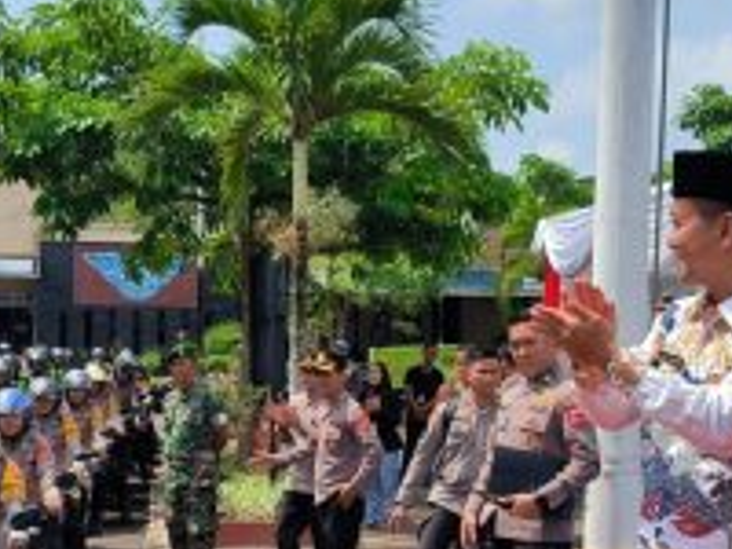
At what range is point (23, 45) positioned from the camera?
71.0 feet

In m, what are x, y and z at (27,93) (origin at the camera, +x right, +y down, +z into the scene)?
(-4.21, -2.25, 20.78)

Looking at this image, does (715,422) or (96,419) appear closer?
(715,422)

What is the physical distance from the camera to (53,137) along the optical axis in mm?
20327

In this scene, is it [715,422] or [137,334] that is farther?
[137,334]

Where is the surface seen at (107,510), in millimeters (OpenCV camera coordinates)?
(-2508, 2290, 16056)

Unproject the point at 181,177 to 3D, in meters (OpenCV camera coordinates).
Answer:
(-2.22, -1.16, 20.05)

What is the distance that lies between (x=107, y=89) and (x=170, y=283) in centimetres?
1541

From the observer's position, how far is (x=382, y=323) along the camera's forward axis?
132 feet

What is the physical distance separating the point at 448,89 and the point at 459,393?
24.0 ft

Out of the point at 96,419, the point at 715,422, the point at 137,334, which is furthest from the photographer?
the point at 137,334

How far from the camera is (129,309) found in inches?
1485

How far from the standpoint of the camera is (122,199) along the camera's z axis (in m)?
20.4

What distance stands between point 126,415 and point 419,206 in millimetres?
5602

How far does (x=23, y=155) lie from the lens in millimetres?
20533

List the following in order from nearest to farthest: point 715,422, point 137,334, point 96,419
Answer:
1. point 715,422
2. point 96,419
3. point 137,334

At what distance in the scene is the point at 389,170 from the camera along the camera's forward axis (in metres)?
20.6

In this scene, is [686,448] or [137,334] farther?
[137,334]

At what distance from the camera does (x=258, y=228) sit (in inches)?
724

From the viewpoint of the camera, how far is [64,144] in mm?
20406

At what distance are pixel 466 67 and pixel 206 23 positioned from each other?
6.44m

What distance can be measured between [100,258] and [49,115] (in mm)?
16471

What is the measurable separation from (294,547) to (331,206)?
962cm
